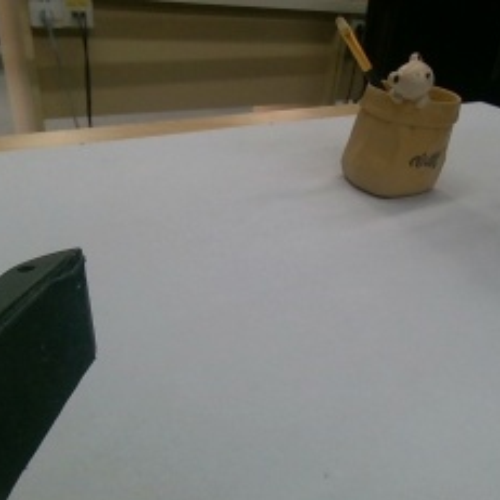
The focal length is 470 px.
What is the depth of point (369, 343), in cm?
23.0
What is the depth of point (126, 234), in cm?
28.8
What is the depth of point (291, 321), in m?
0.237
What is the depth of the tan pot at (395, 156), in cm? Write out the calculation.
Physical size ≈ 7.3 cm
Edge pixels: (380, 196), (412, 102)
Size in the image = √((412 − 380)² + (196 − 102)²) = 99 px
Distance = focal length × physical size / size in the image = 470 × 7.3 / 99 = 34.7 cm
